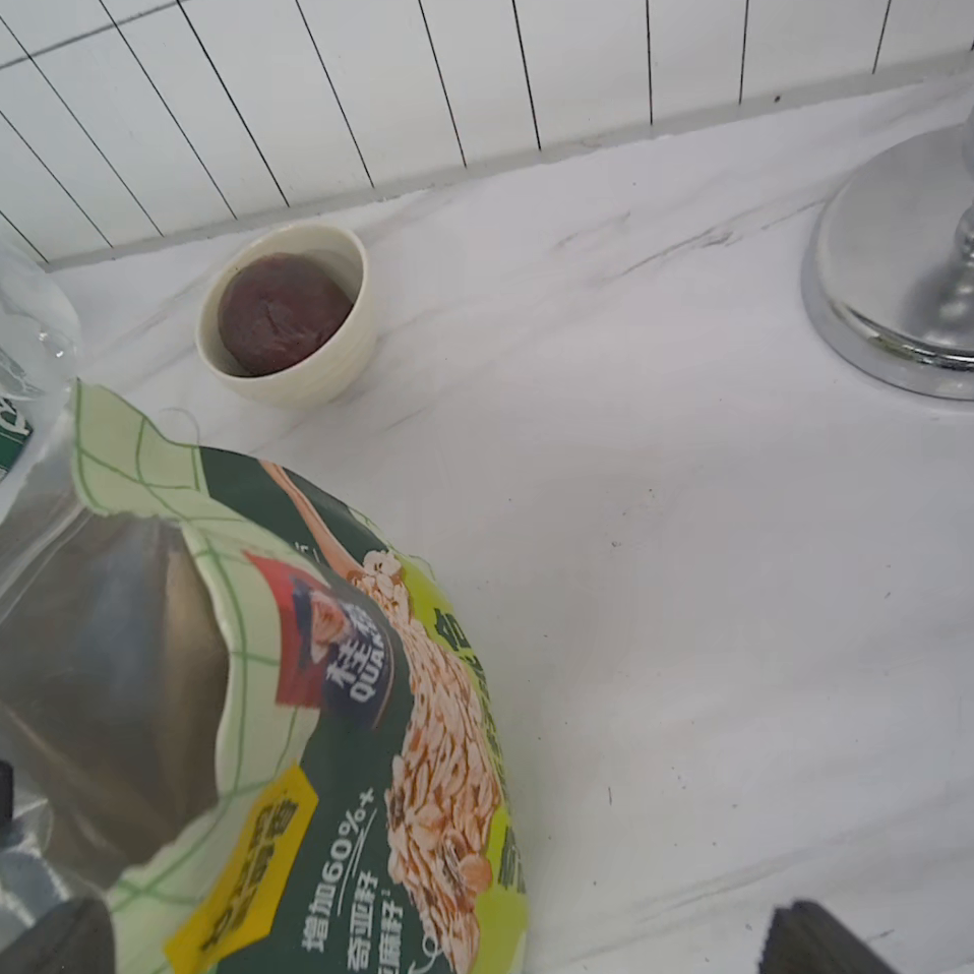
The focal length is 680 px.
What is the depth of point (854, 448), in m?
0.326
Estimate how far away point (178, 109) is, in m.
0.494
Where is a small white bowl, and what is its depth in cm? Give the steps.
Position in the image: (301, 386)
Opposite edges: (274, 229), (294, 407)
Size in the image = √((294 - 274)² + (407 - 229)²) = 179 px
True size ≈ 11.1 cm
Distance = focal length × true size / size in the image = 680 × 11.1 / 179 = 42.2 cm
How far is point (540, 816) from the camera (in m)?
0.302
